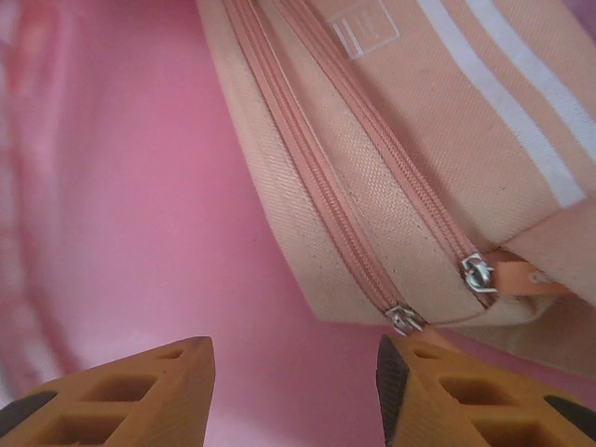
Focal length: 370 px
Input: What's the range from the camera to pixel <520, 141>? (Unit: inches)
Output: 4.3 in
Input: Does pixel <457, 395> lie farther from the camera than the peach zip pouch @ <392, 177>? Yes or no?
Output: no
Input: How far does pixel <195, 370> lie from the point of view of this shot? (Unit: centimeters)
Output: 7.9 cm
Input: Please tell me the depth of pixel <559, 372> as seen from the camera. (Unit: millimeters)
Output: 114 mm
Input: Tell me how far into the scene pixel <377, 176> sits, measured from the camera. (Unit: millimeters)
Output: 109 mm
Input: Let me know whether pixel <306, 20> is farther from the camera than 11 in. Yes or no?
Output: no
